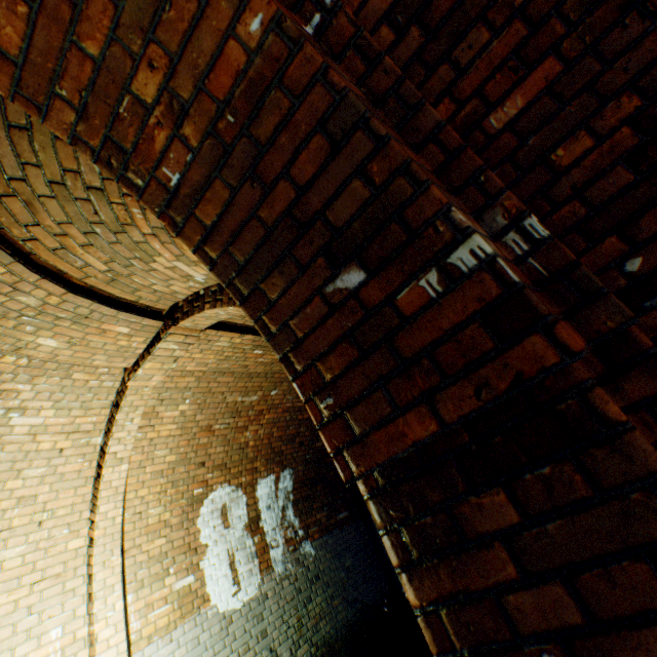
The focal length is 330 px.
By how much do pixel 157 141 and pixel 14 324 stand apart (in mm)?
2439

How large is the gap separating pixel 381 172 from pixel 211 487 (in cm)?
535

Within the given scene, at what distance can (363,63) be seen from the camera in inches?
41.5

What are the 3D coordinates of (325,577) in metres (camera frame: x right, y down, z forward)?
(-0.04, 4.33, 5.72)

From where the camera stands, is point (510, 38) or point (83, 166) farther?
point (83, 166)

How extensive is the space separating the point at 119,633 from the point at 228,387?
2816 mm

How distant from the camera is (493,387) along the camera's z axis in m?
0.76

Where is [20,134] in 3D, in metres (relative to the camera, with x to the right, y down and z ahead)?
(-1.54, -0.97, 1.64)

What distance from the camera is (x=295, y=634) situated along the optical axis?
4824 mm

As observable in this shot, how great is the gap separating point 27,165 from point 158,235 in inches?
27.1

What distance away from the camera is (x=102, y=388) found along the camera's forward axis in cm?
360

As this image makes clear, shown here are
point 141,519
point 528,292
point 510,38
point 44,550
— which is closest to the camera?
point 528,292

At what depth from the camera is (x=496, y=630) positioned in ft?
2.37

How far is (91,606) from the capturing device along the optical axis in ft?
11.3

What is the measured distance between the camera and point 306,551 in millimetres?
5742

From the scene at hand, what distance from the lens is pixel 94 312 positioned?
2719 millimetres

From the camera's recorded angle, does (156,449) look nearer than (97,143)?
No

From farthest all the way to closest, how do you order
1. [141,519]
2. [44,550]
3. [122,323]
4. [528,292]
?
[141,519] > [44,550] > [122,323] > [528,292]

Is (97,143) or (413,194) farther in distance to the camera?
(97,143)

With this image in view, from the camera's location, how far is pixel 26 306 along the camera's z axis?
94.9 inches

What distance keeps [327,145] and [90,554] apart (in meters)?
4.83

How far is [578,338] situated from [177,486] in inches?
203

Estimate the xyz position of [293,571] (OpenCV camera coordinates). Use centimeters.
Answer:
(-58, 397, 537)
